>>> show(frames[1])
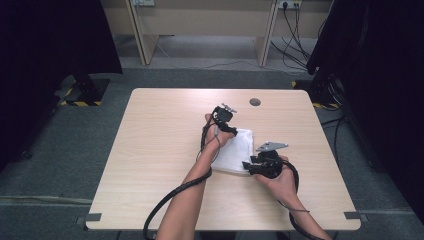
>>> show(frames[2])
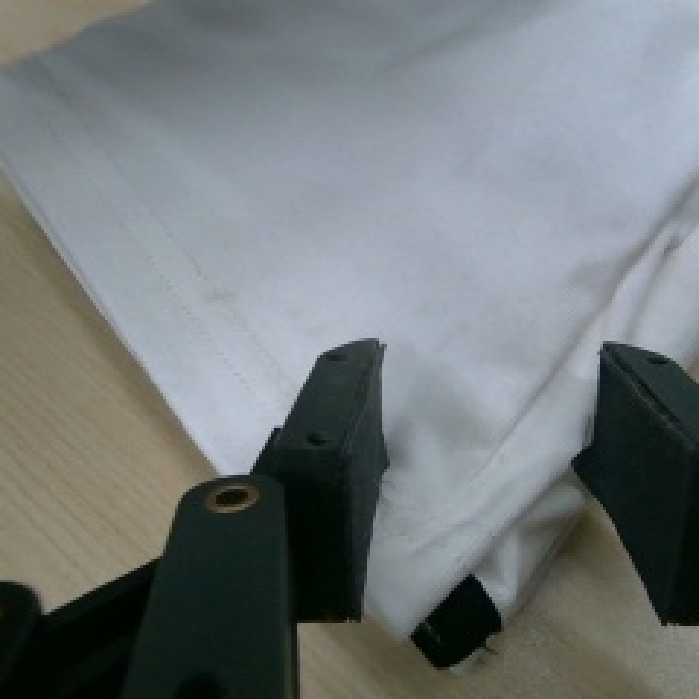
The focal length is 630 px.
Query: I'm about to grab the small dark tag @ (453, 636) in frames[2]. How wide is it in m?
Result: 0.013 m.
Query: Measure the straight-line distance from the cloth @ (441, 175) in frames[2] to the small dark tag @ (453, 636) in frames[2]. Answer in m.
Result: 0.101 m.
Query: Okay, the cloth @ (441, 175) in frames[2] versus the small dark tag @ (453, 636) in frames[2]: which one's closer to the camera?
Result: The small dark tag.
